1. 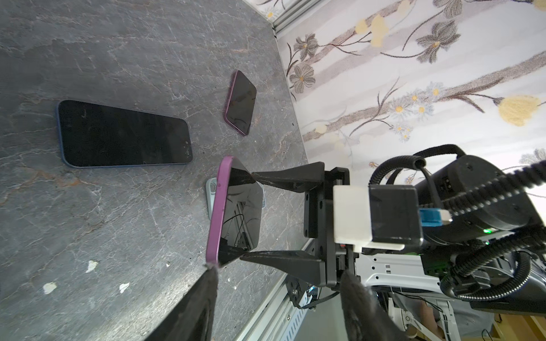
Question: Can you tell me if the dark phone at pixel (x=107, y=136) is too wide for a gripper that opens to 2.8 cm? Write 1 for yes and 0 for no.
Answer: 1

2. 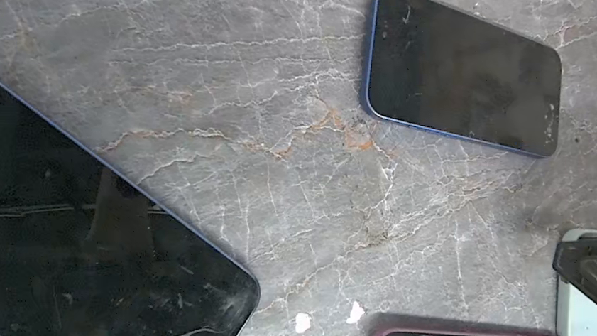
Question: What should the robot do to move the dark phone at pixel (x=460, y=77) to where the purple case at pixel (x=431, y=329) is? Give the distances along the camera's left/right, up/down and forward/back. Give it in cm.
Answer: left: 2.0 cm / down: 13.3 cm / back: 2.1 cm

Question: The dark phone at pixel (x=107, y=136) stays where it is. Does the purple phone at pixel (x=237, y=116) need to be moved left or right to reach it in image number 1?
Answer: left

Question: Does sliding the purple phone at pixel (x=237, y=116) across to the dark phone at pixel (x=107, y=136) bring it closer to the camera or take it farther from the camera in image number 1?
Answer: closer

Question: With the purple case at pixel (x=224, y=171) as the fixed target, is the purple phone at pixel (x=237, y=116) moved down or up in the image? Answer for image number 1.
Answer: down

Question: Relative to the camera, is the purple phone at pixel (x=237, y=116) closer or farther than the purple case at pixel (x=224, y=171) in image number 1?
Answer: farther

